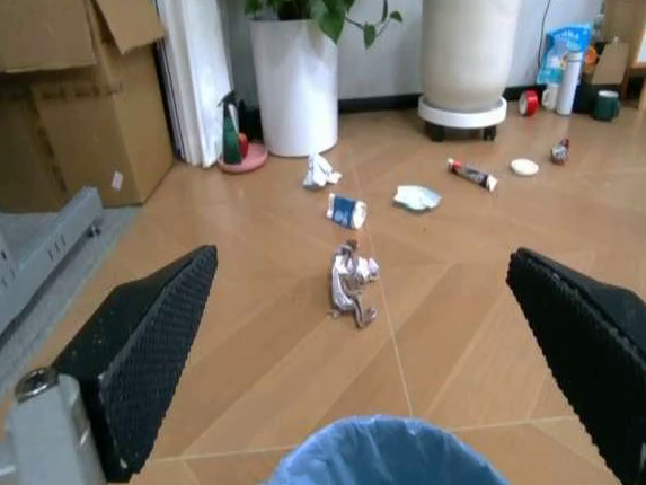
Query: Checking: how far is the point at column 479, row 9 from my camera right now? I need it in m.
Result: 1.413 metres
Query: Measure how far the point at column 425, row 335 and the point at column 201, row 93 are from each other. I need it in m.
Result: 1.196 metres
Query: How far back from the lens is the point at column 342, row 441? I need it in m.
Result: 0.358 metres
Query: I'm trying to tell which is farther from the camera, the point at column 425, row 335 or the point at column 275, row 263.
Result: The point at column 275, row 263
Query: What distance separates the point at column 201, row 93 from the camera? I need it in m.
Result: 1.519 metres
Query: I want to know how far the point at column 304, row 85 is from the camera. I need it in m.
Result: 1.519 metres
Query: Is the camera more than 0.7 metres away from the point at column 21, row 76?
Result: Yep
